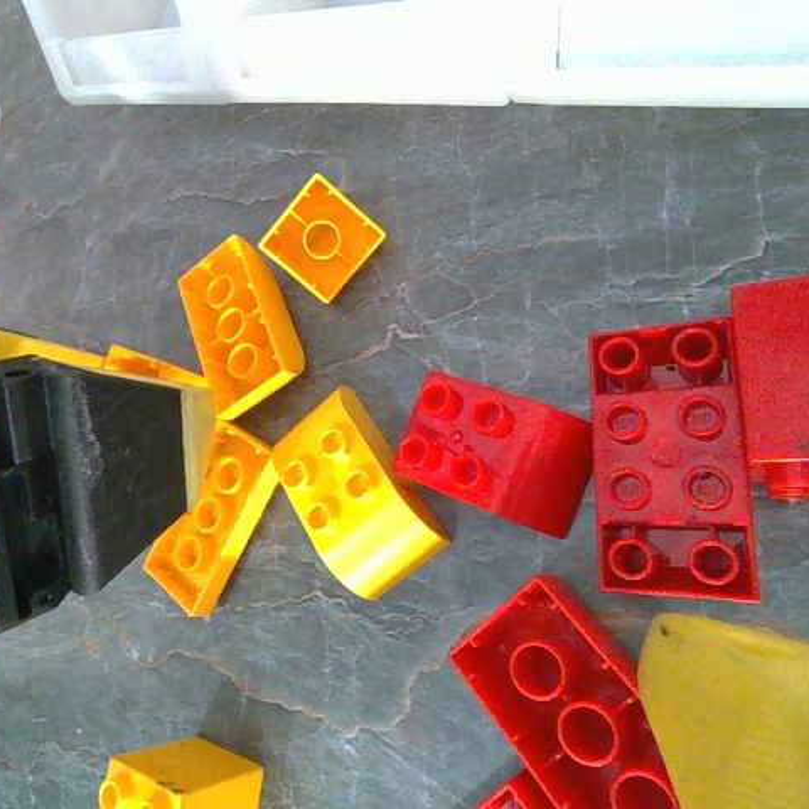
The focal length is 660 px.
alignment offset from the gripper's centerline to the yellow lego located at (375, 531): 2 centimeters to the right, 5 centimeters down
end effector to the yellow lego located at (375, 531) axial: 9 centimeters
